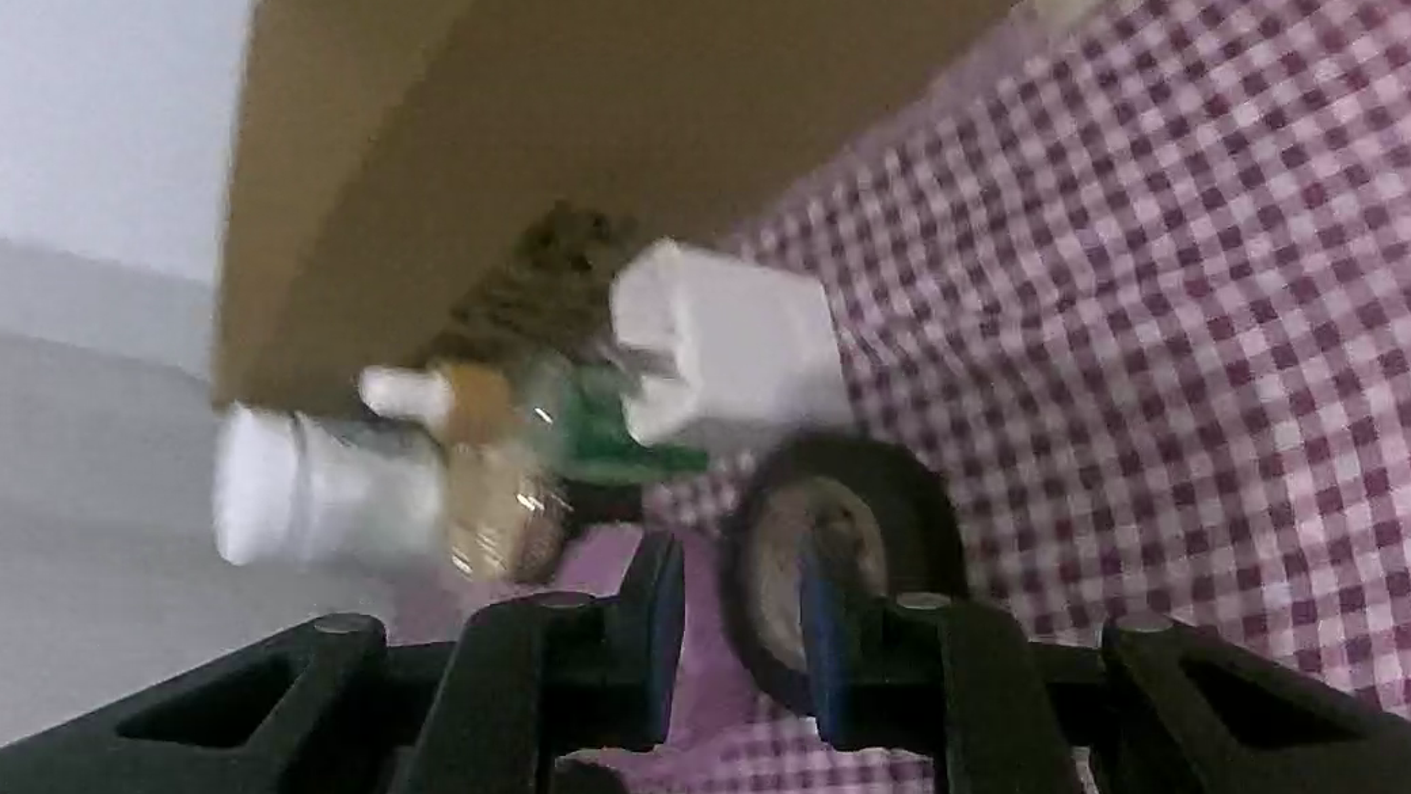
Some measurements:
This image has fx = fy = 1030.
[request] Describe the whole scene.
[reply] A black two-fingered gripper reaches toward a cluster of objects, including a white block-like item, a dark ring-shaped item and some clear and green items. A checkered cloth covers the right side, with a brown surface above and a pale area on the left. The picture is blurred.
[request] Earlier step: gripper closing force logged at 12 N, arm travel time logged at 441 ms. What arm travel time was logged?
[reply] The logged arm travel time was 441 ms.
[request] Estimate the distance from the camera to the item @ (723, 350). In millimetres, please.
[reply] Approx. 232 mm
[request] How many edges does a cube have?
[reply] Twelve edges
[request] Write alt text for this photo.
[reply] A blurry view past a black gripper of assorted objects on and around a checkered cloth.
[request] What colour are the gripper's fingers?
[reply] Mostly black
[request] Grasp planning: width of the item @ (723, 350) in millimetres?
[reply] Approx. 51 mm
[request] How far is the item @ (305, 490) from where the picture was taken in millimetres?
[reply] Approx. 291 mm
